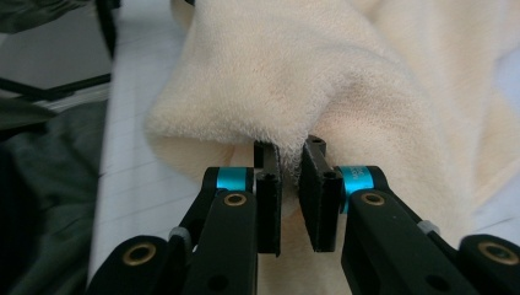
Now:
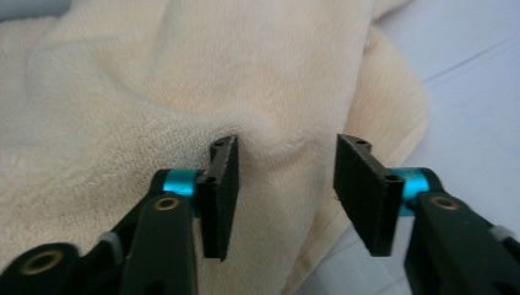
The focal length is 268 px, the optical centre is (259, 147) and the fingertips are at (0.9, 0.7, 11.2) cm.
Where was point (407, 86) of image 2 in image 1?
[514, 123]
